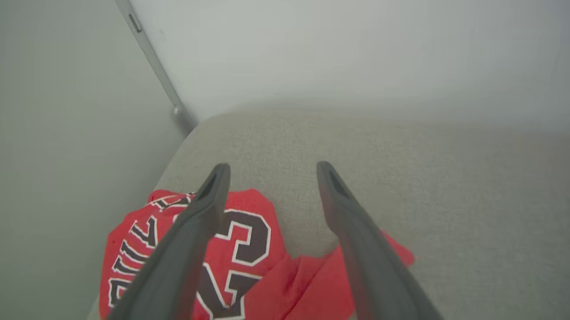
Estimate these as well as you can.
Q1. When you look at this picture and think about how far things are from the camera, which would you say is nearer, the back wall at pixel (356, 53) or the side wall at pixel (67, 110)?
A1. The side wall

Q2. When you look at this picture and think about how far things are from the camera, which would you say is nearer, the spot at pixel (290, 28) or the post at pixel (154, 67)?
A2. The spot at pixel (290, 28)

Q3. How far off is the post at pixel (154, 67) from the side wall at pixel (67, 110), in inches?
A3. 8.7 inches

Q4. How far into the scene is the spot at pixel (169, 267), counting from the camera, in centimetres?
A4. 5.7 centimetres

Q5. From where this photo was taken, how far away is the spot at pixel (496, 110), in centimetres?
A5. 43.6 centimetres

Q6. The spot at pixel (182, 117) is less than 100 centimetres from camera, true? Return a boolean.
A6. True

